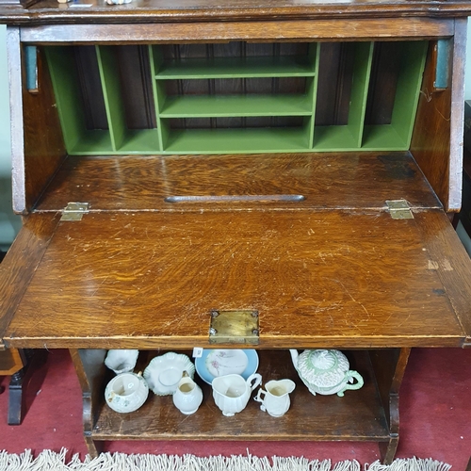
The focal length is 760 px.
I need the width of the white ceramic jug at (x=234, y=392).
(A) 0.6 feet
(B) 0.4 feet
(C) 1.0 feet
(B)

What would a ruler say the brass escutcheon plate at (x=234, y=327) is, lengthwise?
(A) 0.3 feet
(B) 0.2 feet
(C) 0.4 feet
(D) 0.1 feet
(A)

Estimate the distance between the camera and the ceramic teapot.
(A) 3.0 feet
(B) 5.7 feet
(B)

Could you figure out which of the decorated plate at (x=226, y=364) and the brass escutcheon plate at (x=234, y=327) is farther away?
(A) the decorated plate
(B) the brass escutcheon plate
(A)

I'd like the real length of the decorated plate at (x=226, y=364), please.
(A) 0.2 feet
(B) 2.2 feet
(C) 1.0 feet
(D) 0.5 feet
(D)

